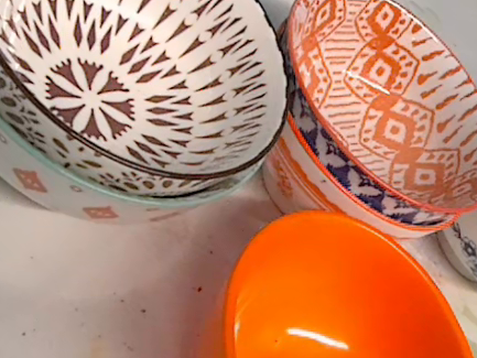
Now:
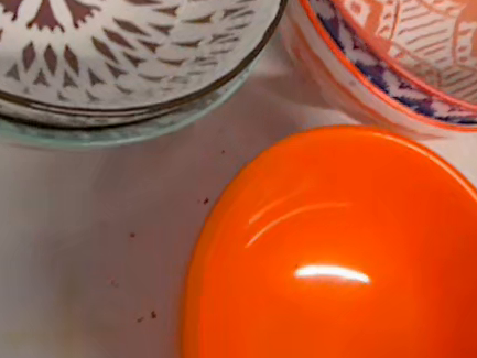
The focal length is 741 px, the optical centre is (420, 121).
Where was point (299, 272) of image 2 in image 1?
[290, 332]
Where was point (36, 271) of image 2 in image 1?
[70, 332]
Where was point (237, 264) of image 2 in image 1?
[243, 318]
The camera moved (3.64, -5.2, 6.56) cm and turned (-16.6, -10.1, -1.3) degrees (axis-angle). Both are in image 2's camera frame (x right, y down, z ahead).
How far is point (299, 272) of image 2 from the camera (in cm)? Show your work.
In image 1: (290, 332)
Lens distortion: small, but non-square pixels can throw off triangulation
Depth ≈ 23.2 cm
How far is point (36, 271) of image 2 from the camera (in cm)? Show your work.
In image 1: (70, 332)
Lens distortion: small, but non-square pixels can throw off triangulation
Depth ≈ 20.9 cm
